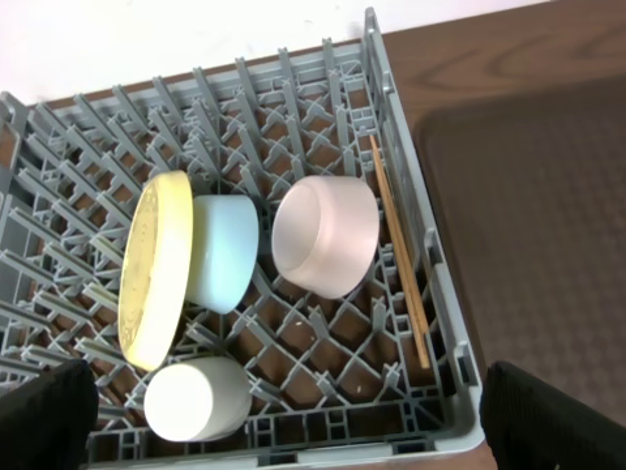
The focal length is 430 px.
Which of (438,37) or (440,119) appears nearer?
(440,119)

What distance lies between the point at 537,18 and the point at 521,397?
651 millimetres

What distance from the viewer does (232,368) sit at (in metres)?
0.379

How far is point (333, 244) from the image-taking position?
1.168ft

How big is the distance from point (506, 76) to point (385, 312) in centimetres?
35.2

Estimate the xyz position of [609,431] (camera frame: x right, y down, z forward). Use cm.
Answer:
(4.5, 3.0, 6.7)

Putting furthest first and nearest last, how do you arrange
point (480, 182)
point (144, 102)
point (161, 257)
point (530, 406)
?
1. point (144, 102)
2. point (480, 182)
3. point (161, 257)
4. point (530, 406)

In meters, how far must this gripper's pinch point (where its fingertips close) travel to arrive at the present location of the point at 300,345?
0.337

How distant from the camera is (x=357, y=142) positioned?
51.0 centimetres

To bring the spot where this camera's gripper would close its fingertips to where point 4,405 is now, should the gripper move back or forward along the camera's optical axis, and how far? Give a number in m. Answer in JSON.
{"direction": "back", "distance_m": 0.027}

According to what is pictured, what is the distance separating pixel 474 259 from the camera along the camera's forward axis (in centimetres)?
44.5

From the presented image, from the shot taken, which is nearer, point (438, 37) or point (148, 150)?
point (148, 150)

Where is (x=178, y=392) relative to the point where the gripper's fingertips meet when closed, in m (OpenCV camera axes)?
(-0.097, 0.088, 0.227)

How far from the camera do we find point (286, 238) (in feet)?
1.264

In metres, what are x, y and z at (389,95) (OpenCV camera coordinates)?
(0.076, -0.140, 0.433)

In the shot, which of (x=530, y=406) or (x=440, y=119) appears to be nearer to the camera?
(x=530, y=406)

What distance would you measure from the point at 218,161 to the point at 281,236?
19.2 centimetres

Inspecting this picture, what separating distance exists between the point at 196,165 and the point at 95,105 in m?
0.197

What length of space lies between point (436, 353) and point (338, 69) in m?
0.377

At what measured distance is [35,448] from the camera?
7.5 centimetres

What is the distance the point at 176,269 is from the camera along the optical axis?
0.310 m

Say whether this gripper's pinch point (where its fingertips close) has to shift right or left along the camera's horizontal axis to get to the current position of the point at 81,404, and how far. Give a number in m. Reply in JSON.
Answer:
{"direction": "left", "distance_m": 0.045}

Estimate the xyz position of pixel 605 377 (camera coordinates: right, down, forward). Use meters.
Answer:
(0.253, 0.124, 0.384)

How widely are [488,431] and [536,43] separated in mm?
610

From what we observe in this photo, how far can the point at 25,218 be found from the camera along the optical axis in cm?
46.9

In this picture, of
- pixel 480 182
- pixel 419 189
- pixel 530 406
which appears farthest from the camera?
pixel 480 182

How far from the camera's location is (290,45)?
61.2 cm
